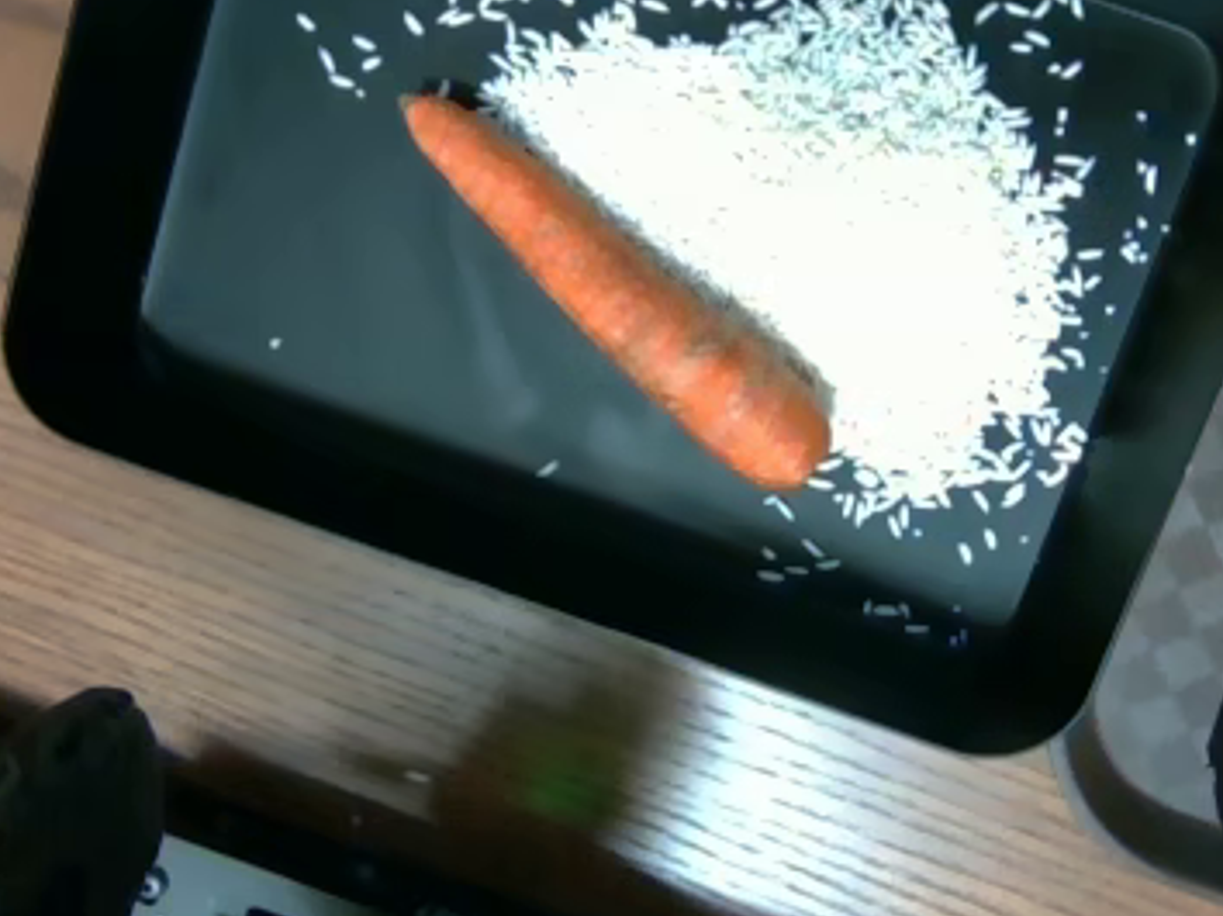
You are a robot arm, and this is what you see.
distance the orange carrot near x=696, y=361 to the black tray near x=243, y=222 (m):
0.129
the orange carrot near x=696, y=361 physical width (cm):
2.5
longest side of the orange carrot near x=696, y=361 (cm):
13.6
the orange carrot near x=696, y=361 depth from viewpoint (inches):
10.6
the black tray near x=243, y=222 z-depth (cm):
29.8
